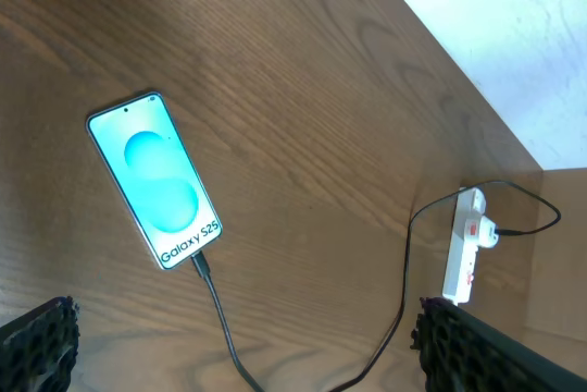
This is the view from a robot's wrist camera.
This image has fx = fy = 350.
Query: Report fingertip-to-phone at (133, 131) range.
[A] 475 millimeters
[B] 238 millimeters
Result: [B]
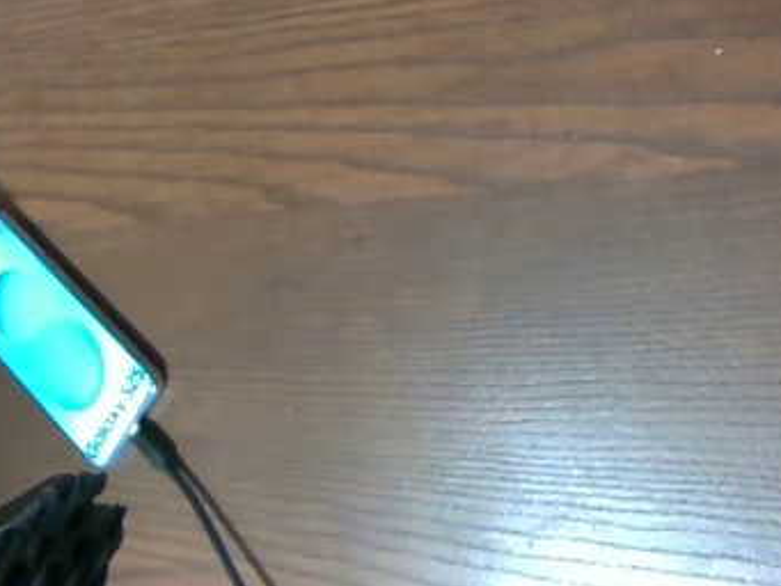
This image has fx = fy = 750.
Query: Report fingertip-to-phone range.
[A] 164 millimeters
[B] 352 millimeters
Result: [B]
